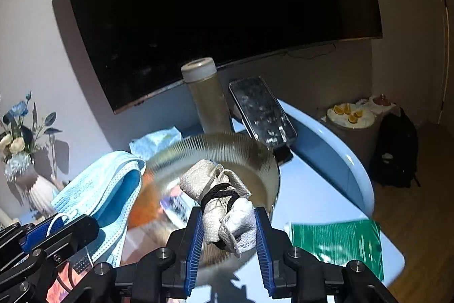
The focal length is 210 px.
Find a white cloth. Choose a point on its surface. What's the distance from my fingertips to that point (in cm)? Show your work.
Where the fingertips would meet: at (227, 217), depth ≈ 12.9 cm
White cloth: at (233, 227), depth ≈ 10.2 cm
Ahead = object depth − fingertip depth = 10.2 − 12.9 = -2.7 cm
Right of the fingertips ≈ 0.3 cm
Down from the fingertips ≈ -0.2 cm
Straight-line distance = √(ahead² + right² + down²) = √((-2.7)² + 0.3² + (-0.2)²) = 2.7 cm
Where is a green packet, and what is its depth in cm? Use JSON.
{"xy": [338, 242], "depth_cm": 22.6}
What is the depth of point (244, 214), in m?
0.106
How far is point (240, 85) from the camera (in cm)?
39.7
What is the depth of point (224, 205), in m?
0.111
